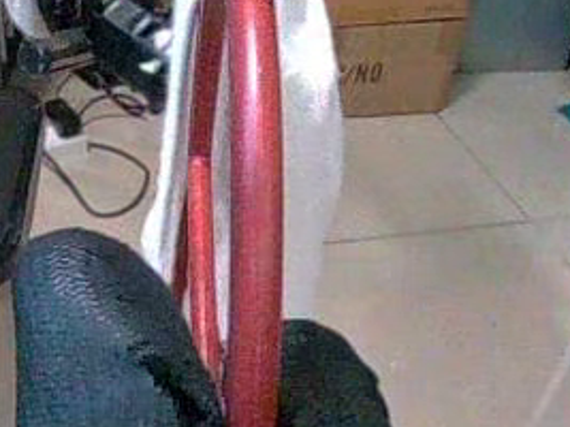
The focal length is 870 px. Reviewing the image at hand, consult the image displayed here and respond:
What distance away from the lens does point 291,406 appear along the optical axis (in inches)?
2.90

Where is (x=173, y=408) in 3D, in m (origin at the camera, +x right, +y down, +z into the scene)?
(-0.009, 0.015, 0.066)

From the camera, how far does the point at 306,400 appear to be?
74 millimetres

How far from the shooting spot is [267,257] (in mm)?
71

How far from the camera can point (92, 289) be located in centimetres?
8.3

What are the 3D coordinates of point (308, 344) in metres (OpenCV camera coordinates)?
(0.002, 0.012, 0.083)

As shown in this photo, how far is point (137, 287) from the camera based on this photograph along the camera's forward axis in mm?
85

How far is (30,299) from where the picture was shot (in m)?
0.089

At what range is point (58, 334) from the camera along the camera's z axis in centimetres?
7.8

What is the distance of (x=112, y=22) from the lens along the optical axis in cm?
29.9

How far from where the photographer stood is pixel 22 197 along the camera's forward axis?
3.103 feet
